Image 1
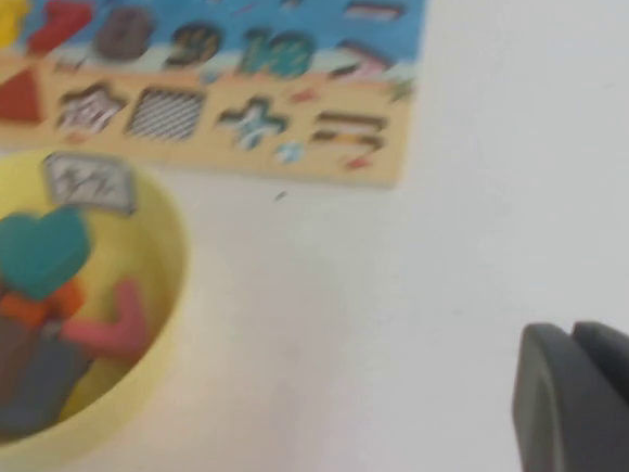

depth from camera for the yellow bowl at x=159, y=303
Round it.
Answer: 11 inches
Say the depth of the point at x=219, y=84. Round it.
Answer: 14 inches
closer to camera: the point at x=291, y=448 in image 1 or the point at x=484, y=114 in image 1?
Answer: the point at x=291, y=448 in image 1
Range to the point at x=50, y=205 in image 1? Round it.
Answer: 11 inches
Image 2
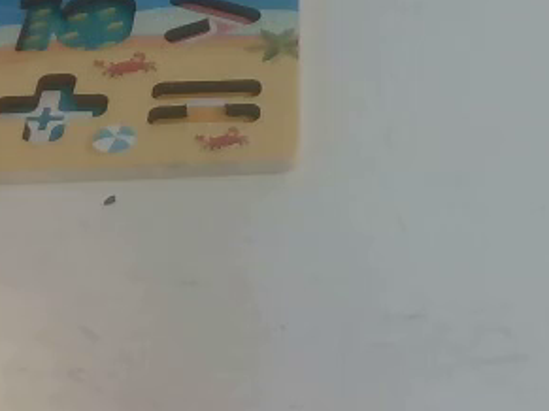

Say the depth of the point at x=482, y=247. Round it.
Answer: 13 inches
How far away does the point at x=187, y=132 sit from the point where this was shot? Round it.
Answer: 14 inches
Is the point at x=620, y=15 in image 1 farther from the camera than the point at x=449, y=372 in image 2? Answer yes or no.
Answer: yes
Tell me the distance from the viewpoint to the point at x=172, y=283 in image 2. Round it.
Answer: 12 inches
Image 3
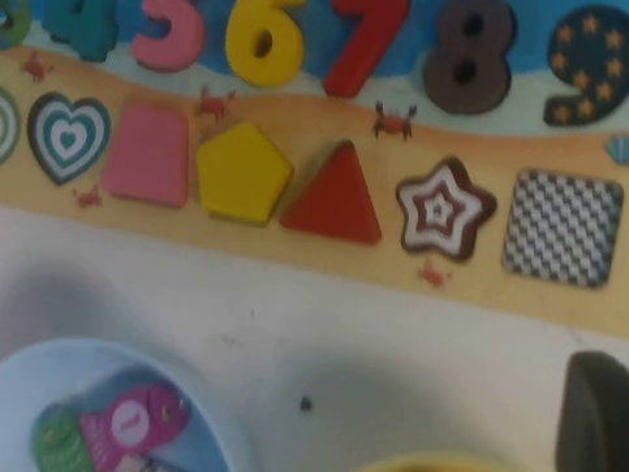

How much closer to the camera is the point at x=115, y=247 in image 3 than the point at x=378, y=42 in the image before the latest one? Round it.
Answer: 3 inches
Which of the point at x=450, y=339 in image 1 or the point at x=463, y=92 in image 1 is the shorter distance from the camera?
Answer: the point at x=450, y=339 in image 1
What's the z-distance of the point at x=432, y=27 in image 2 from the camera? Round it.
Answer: 16 inches
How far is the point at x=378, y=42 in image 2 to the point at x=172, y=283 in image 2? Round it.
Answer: 5 inches
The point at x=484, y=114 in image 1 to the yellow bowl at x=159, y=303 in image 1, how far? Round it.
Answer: 8 inches
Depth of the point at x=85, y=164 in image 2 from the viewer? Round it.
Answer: 14 inches
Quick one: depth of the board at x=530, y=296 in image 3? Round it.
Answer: 11 inches
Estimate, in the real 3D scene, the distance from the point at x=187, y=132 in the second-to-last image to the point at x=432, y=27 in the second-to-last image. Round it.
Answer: 4 inches
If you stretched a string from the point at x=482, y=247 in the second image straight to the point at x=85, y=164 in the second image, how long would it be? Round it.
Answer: 5 inches
